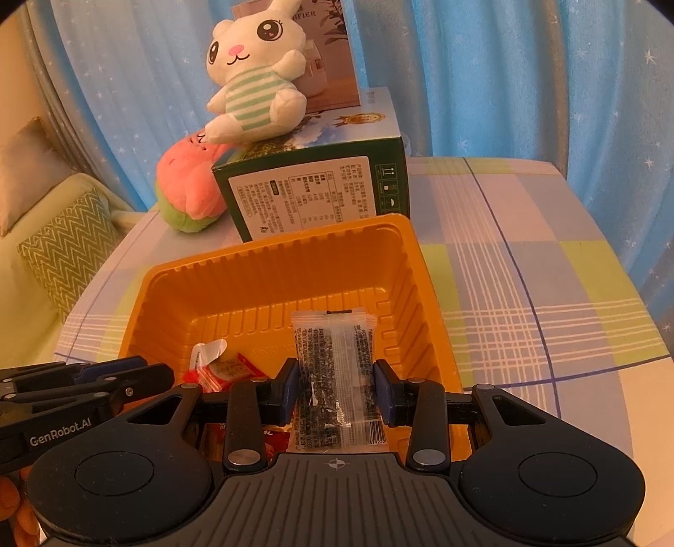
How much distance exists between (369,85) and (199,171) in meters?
0.312

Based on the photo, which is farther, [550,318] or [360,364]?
[550,318]

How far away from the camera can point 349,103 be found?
36.2 cm

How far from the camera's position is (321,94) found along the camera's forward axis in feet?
1.157

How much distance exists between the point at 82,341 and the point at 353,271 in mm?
405

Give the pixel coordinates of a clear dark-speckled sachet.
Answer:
[333,362]

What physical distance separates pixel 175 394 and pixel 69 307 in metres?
1.216

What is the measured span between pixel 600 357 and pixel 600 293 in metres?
0.082

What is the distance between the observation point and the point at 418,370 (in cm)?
21.7

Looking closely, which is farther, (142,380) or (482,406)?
(142,380)

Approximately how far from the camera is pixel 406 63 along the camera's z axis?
15.73 inches

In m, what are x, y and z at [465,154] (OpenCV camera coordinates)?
(0.265, -0.281, 0.566)

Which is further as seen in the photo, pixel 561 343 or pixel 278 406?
pixel 561 343

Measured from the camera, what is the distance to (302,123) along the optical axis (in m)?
0.344

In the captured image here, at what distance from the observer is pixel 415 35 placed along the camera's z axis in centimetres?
36.6

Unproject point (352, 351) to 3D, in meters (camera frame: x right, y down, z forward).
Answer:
(0.007, 0.028, 0.142)

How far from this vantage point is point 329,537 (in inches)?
1.47

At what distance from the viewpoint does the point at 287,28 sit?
9.48 inches
